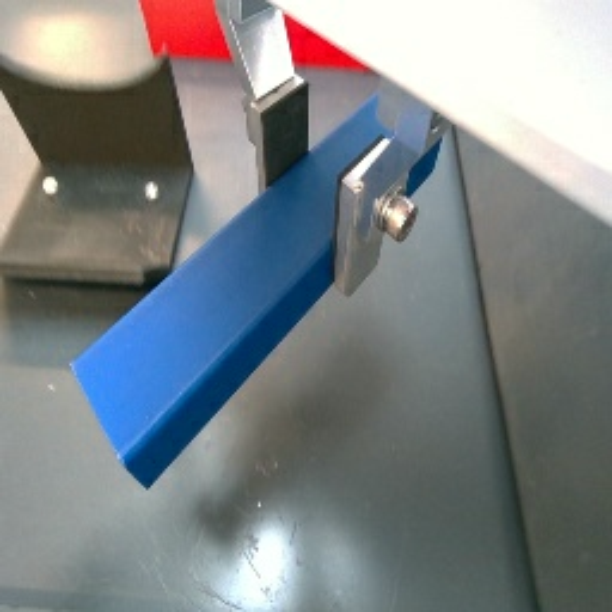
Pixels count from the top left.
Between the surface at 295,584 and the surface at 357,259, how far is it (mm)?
roughly 125 millimeters
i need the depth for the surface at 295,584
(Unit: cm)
roughly 17.7 centimeters
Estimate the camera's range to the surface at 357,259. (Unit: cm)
roughly 12.5 centimeters
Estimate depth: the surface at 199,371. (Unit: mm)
roughly 108 millimeters
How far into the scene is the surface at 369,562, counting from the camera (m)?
roughly 0.181 meters
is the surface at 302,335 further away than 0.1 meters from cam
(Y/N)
Y
